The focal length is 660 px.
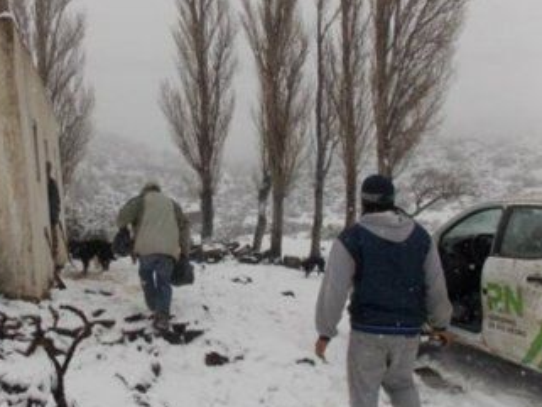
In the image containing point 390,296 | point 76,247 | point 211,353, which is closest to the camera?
point 390,296

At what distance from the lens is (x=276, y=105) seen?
18.4 meters

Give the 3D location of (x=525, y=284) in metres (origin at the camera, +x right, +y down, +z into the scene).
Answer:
(1.92, 0.62, 5.13)

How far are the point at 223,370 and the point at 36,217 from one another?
3255 millimetres

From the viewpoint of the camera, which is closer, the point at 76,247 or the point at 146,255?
the point at 146,255

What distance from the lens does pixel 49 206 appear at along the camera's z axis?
978cm

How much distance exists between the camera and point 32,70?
361 inches

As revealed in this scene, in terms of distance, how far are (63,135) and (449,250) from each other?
1642cm

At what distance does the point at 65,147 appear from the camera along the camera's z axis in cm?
2058

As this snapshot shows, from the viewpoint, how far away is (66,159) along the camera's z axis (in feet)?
67.8

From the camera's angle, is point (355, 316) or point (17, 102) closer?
point (355, 316)

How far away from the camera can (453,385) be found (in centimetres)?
581

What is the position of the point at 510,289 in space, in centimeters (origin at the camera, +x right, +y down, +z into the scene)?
(186, 67, 528)

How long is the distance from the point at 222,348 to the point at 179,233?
1.48m

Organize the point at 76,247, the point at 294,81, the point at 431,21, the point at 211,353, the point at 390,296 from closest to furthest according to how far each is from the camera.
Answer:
the point at 390,296, the point at 211,353, the point at 76,247, the point at 431,21, the point at 294,81

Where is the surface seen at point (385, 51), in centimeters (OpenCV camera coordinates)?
(262, -349, 1561)

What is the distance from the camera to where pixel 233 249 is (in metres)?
17.7

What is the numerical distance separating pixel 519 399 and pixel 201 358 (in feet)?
9.25

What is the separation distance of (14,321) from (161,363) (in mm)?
1543

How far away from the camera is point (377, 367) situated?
3.89 m

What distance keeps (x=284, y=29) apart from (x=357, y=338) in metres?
15.4

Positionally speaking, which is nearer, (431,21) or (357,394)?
(357,394)

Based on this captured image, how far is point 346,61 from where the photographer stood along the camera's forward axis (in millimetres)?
17124
